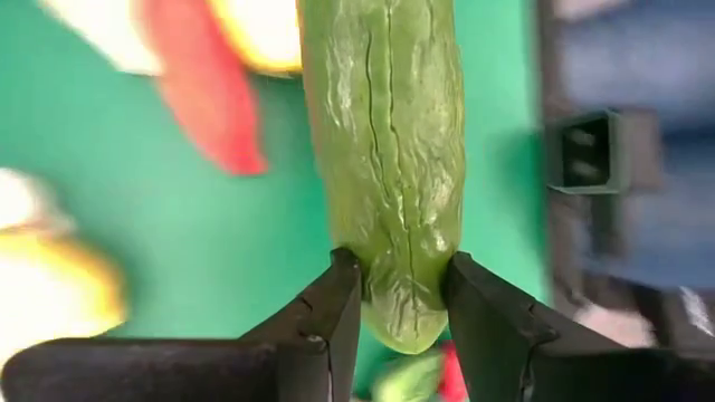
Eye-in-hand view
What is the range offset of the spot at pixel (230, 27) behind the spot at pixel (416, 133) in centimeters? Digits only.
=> 7
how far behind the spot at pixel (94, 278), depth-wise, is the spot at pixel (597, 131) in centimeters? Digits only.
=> 4
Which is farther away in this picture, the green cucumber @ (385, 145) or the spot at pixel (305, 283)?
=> spot at pixel (305, 283)
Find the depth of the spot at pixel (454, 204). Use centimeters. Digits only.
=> 10
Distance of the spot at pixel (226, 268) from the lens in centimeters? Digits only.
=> 19
